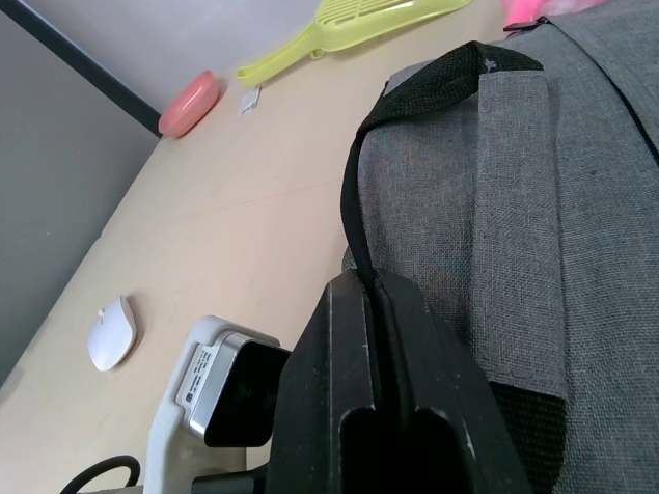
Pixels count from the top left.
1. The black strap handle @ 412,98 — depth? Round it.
Roughly 14 cm.
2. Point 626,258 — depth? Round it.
Roughly 9 cm.
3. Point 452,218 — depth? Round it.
Roughly 11 cm.
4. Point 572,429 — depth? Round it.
Roughly 8 cm.
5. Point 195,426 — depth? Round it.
Roughly 15 cm.
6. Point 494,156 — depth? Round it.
Roughly 11 cm.
